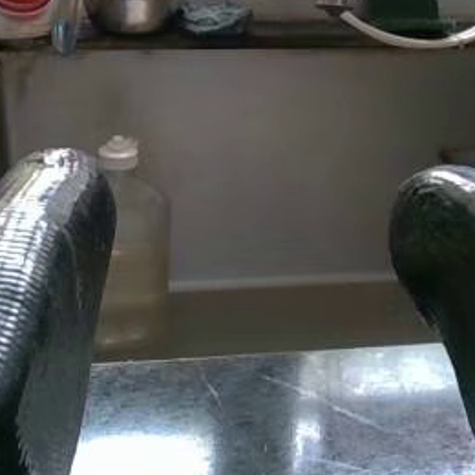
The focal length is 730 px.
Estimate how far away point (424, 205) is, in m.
0.09
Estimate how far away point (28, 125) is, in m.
0.60
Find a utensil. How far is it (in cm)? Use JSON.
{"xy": [125, 10], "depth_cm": 58.3}
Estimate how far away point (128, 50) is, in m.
0.59
